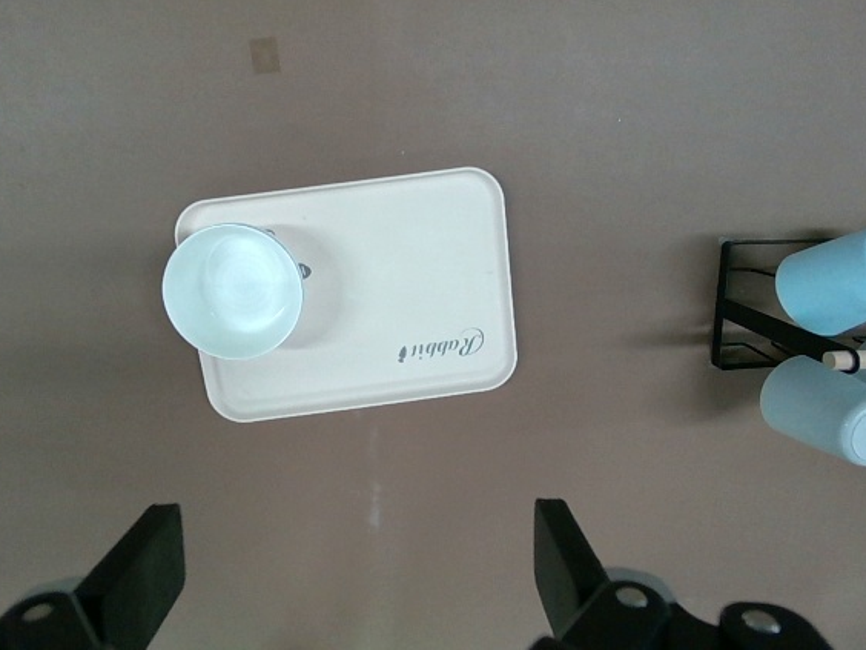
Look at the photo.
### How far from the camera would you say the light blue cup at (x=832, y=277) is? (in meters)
0.454 m

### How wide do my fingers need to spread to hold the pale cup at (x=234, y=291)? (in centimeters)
11.8 cm

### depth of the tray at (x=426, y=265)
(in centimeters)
57.1 cm

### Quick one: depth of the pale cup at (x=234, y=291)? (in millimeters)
553 mm

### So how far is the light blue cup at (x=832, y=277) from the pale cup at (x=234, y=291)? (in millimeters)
498 mm

